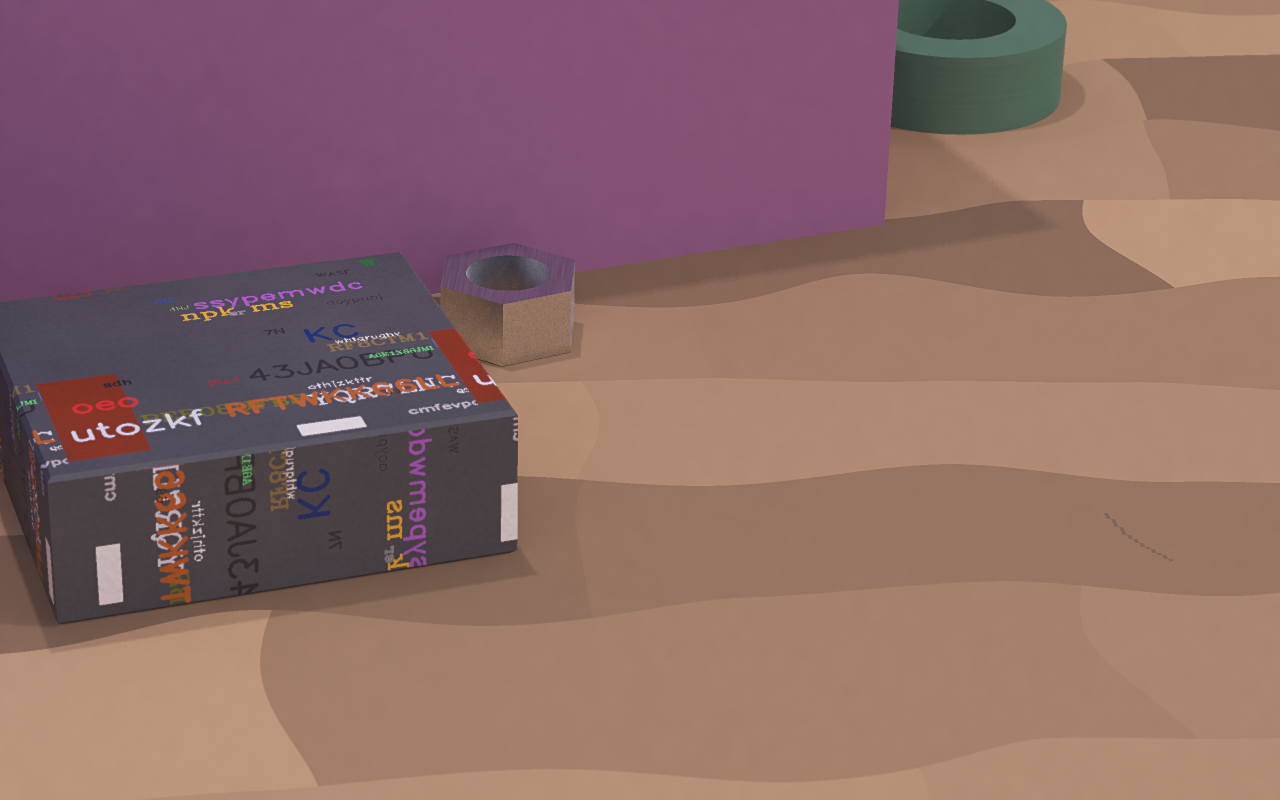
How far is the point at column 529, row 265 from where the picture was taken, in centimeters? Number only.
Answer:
61.1
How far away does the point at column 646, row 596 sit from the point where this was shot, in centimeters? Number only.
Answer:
51.9
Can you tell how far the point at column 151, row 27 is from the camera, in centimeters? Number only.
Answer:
57.7
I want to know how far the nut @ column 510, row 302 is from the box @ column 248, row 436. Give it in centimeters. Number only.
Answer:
9.6
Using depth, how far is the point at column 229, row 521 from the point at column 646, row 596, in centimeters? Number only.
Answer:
7.2
